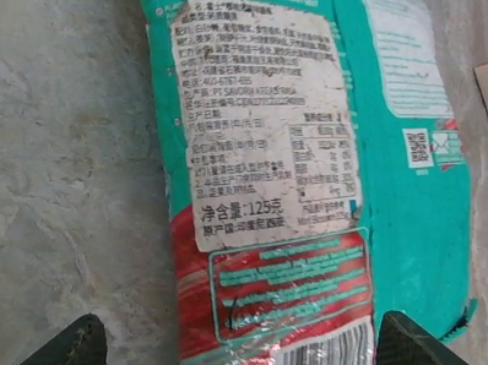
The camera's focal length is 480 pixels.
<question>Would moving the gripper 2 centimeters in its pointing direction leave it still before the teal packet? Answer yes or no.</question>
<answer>yes</answer>
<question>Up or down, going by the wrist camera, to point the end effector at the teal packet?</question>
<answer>up</answer>
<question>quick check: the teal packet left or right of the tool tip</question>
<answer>right</answer>
